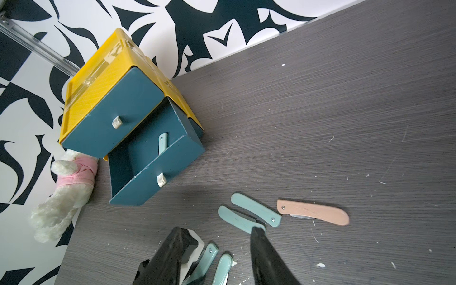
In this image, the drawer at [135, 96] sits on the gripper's left.
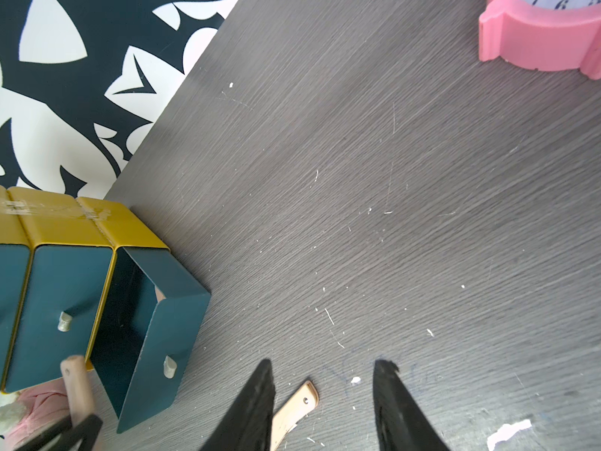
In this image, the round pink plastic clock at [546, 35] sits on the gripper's right.
